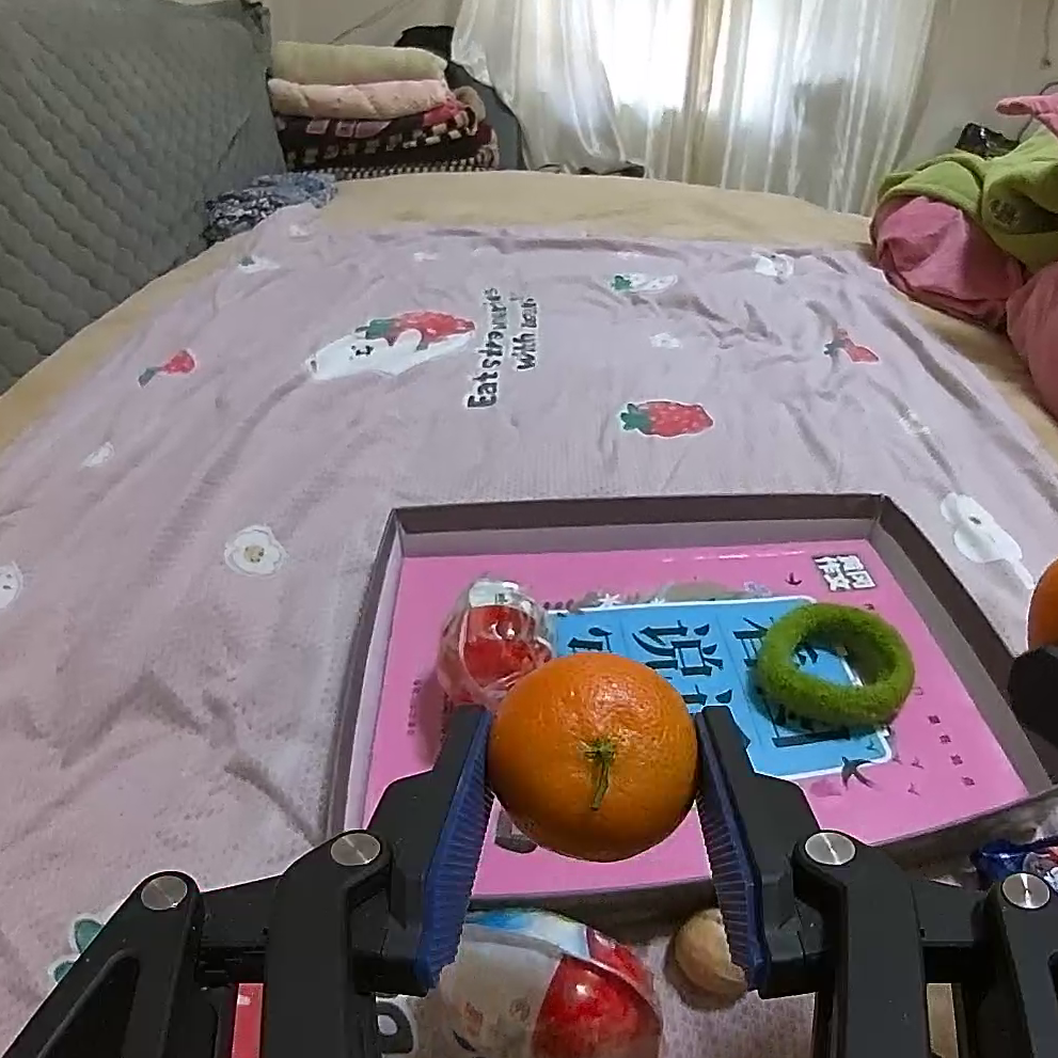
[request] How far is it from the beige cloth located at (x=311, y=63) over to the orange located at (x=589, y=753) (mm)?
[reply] About 1986 mm.
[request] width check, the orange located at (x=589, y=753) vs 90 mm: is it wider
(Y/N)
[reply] N.
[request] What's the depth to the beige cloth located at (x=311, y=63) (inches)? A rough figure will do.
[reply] About 51 in.
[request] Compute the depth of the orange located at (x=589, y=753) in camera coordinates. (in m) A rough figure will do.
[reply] About 0.10 m.
